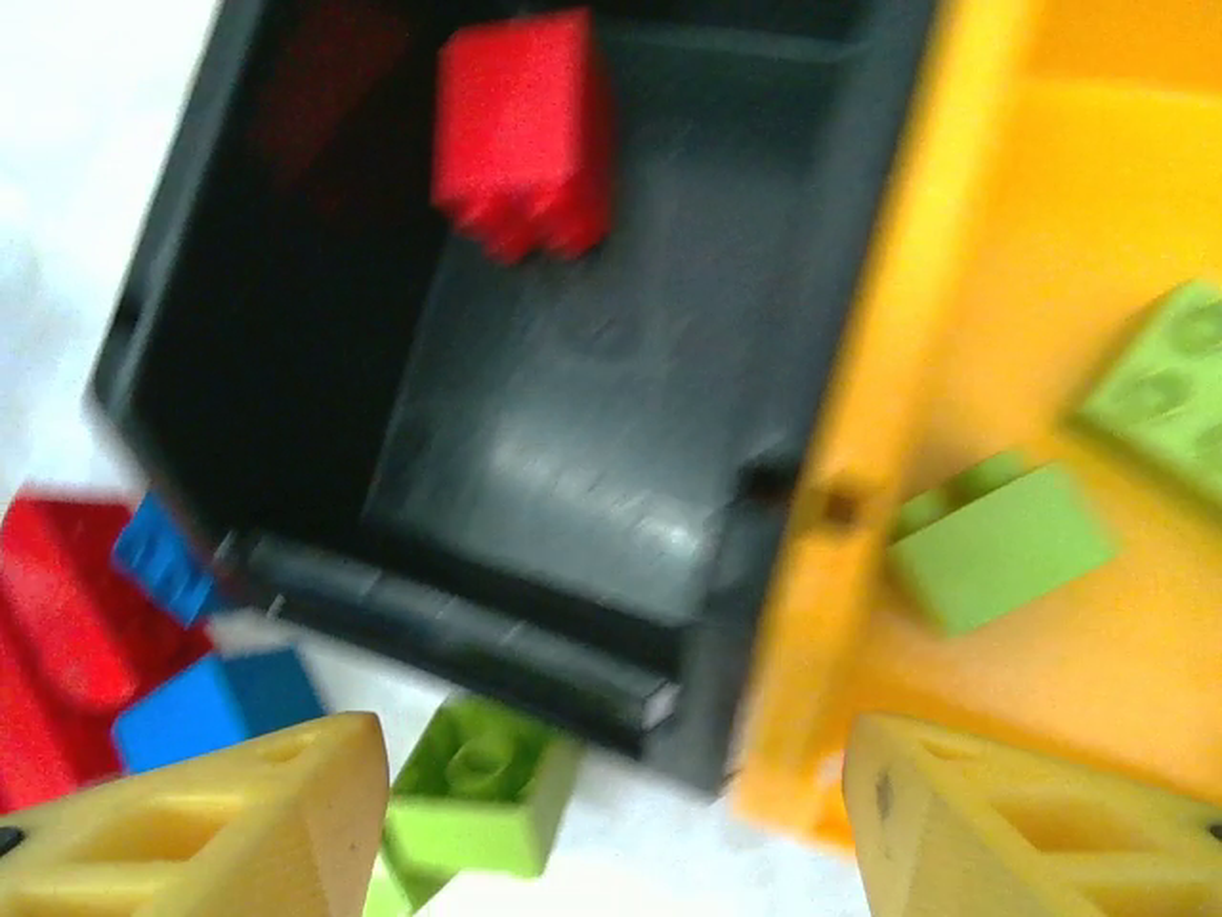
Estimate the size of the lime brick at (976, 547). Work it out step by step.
Physical size: about 3.3 cm
Edges: (906, 585), (1080, 493)
Size in pixels = sqrt((1080 - 906)^2 + (585 - 493)^2) = 197 px
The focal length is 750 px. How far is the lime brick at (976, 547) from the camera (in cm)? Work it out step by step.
Distance = focal length * physical size / size in pixels = 750 * 3.3 / 197 = 12.6 cm
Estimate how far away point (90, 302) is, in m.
0.234
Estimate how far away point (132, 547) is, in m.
0.195
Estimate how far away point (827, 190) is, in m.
0.100
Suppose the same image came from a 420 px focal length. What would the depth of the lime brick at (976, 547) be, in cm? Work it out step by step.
Distance = focal length * physical size / size in pixels = 420 * 3.3 / 197 = 7.0 cm
